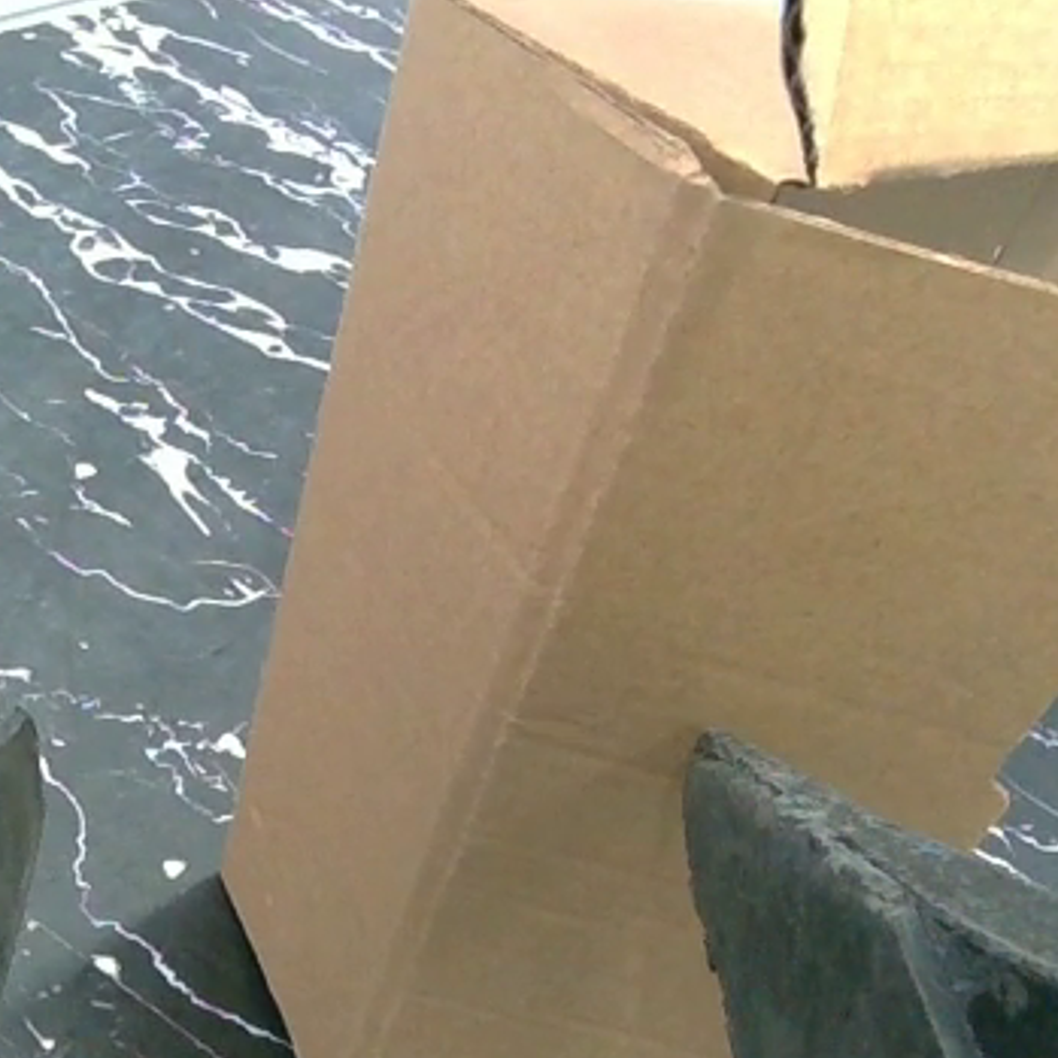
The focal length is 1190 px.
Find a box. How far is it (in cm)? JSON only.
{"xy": [704, 441], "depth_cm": 12.0}
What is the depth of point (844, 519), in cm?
12.3
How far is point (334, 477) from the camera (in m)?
0.186
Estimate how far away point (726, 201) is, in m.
0.107
